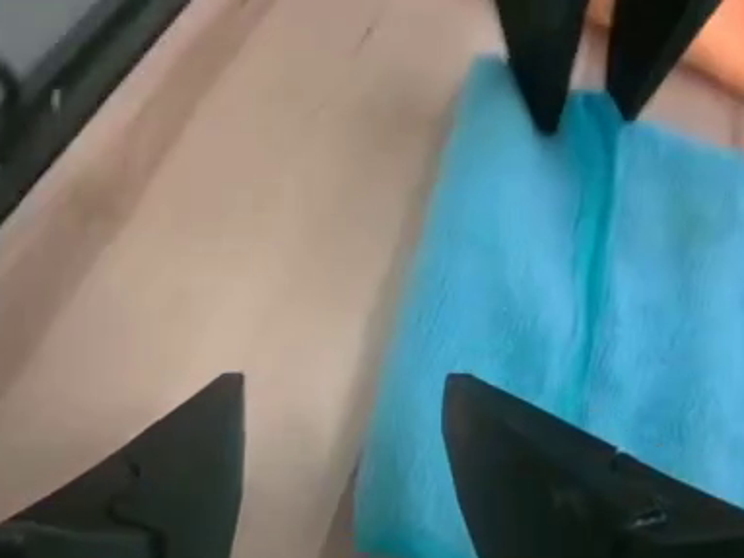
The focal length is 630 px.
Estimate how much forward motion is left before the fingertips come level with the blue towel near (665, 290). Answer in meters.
0.078

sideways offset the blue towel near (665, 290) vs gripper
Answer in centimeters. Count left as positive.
-10.1

